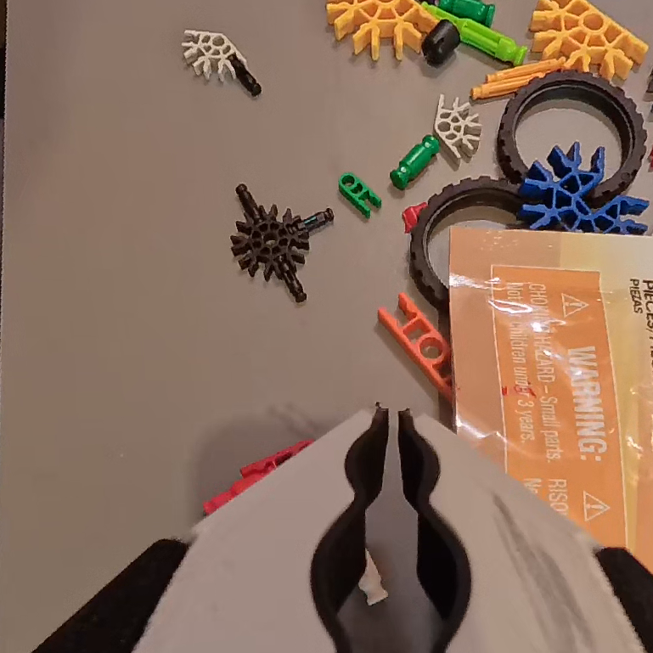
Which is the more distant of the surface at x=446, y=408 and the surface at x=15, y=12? surface at x=15, y=12
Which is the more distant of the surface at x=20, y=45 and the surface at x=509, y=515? surface at x=20, y=45
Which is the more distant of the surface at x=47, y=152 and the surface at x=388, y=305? surface at x=47, y=152
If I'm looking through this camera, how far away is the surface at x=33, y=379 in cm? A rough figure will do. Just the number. 21
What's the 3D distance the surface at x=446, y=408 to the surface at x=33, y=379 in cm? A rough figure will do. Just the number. 12
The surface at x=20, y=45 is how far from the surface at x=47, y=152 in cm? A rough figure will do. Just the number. 4
